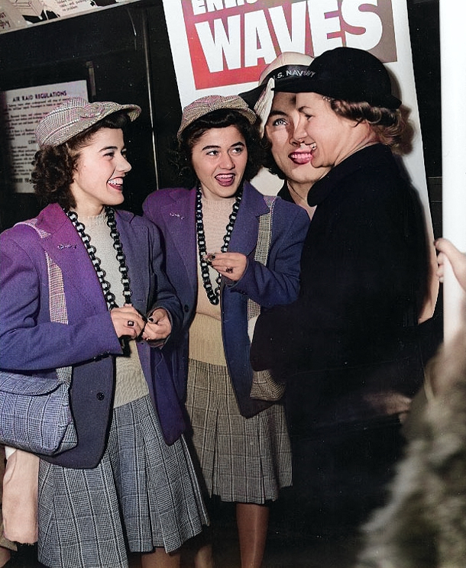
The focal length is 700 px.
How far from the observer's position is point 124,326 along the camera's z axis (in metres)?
2.27

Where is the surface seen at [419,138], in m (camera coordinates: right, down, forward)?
(0.57, -0.45, 2.15)

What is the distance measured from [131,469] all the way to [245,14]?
154 centimetres

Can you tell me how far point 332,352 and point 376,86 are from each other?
0.85 meters

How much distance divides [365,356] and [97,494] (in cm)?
99

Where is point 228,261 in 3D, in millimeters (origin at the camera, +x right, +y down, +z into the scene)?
(-14, -74, 2285)

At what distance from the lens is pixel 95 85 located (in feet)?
7.72

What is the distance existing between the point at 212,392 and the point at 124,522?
1.75ft

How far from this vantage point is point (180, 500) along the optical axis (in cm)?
240

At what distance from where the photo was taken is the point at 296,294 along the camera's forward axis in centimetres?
227

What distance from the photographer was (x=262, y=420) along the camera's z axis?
2.36 m

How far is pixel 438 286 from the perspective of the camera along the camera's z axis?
222 cm

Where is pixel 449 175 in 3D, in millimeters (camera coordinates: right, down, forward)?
(670, -335, 2160)

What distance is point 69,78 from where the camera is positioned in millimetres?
2391

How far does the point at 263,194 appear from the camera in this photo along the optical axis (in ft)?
7.52

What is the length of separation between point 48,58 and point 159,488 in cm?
153

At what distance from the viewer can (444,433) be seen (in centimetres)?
228

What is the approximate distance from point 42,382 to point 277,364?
0.77 meters
